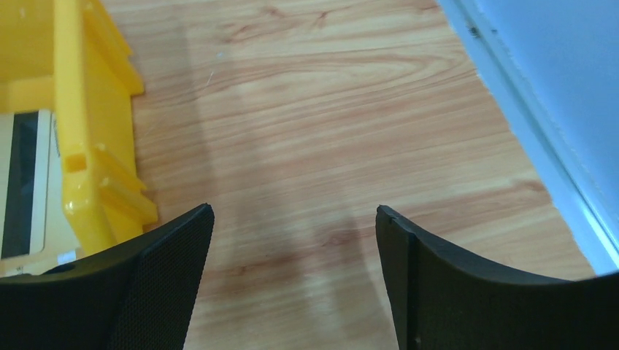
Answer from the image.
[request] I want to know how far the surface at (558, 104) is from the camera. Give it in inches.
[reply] About 10.9 in
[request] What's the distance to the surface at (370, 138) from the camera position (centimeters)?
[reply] About 21.1 cm
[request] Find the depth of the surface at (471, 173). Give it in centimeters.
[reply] About 20.7 cm
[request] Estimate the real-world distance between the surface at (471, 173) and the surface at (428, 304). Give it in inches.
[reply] About 5.8 in
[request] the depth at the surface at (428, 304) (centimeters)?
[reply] About 8.6 cm
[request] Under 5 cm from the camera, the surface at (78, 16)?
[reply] No
